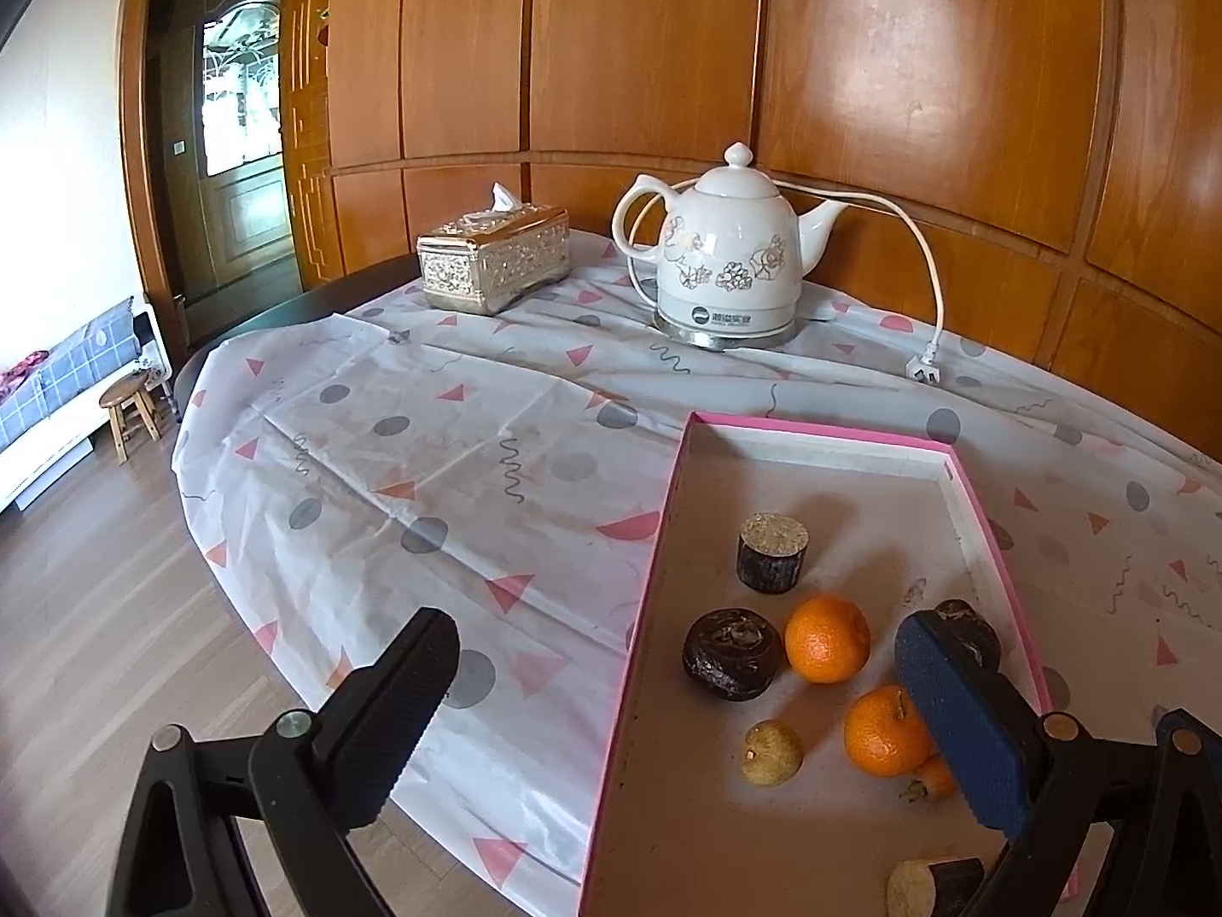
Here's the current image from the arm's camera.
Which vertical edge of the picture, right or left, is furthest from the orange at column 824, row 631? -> left
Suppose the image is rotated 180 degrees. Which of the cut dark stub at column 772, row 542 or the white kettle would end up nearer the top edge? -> the cut dark stub
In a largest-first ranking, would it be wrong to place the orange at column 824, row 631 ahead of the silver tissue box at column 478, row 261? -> yes
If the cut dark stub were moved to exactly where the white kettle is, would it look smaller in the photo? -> yes
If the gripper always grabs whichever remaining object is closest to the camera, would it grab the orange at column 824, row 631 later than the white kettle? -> no
